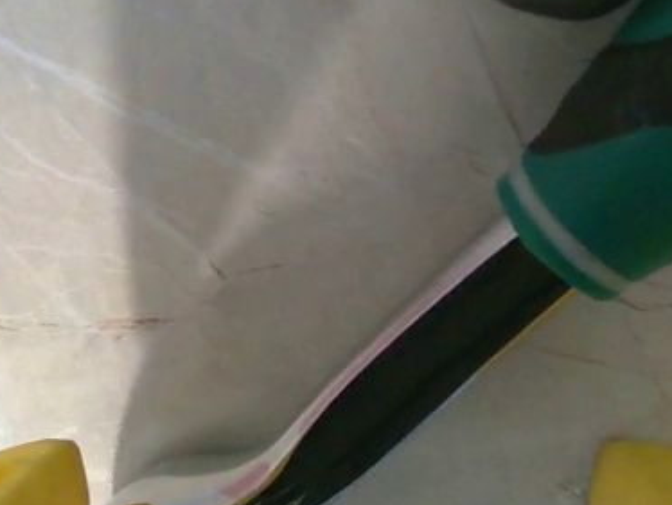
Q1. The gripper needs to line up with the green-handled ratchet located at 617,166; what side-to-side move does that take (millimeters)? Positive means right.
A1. 23

